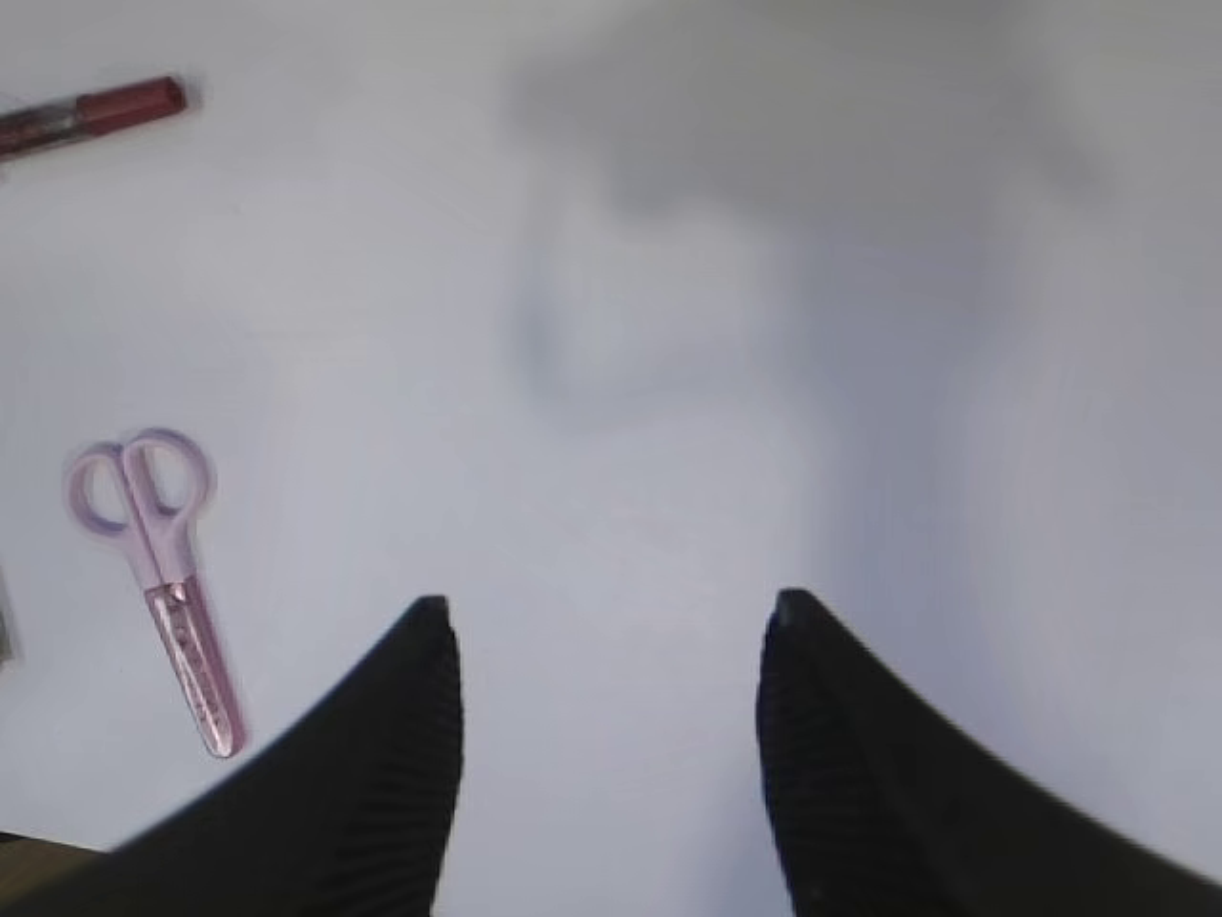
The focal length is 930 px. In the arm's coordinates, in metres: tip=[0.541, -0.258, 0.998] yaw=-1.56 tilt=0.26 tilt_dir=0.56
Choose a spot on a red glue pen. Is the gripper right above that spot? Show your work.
Red glue pen: at (96, 111)
Where the gripper would land: (676, 377)
Gap right in the picture ~ -0.198 m
Gap up in the picture ~ 0.087 m
Picture right, in the arm's axes = (cos(yaw), sin(yaw)) = (cos(-1.56), sin(-1.56)) = (0.011, -1.000)
Picture up, in the arm's axes = (-sin(yaw), cos(yaw)) = (1.000, 0.011)
Move = gap right * picture right + gap up * picture up = -0.198 * (0.011, -1.000) + 0.087 * (1.000, 0.011) = (0.085, 0.199) m
Goal = tip + move = (0.541, -0.258) + (0.085, 0.199) = (0.626, -0.059) m
Distance to move = sqrt(0.085**2 + 0.199**2) = 0.216 m
Lined up (within 0.02 m)? 0.216 >= 0.02, so no
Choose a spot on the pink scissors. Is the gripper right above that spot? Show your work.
Pink scissors: at (163, 572)
Where the gripper would land: (676, 377)
Gap right in the picture ~ -0.187 m
Gap up in the picture ~ -0.074 m
Picture right, in the arm's axes = (cos(yaw), sin(yaw)) = (cos(-1.56), sin(-1.56)) = (0.011, -1.000)
Picture up, in the arm's axes = (-sin(yaw), cos(yaw)) = (1.000, 0.011)
Move = gap right * picture right + gap up * picture up = -0.187 * (0.011, -1.000) + (-0.074) * (1.000, 0.011) = (-0.076, 0.186) m
Goal = tip + move = (0.541, -0.258) + (-0.076, 0.186) = (0.465, -0.072) m
Distance to move = sqrt((-0.076)**2 + 0.186**2) = 0.201 m
Lined up (within 0.02 m)? 0.201 >= 0.02, so no
